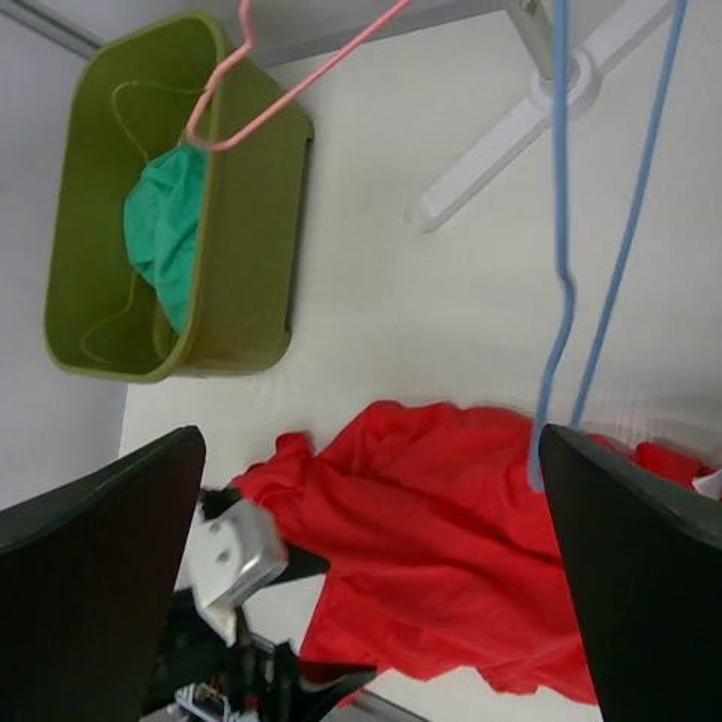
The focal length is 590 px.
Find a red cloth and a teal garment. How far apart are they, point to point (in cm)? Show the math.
Red cloth: at (430, 527), depth: about 54.2 cm
Teal garment: at (164, 203), depth: about 66.0 cm
Offset across the image: about 44.1 cm
Depth offset = 66.0 - 54.2 = 11.8 cm
Total distance = sqrt(offset across the image^2 + depth offset^2) = sqrt(44.1^2 + 11.8^2) = 45.7 cm
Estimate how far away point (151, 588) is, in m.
0.116
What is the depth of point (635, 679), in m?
0.097
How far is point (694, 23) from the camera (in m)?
0.485
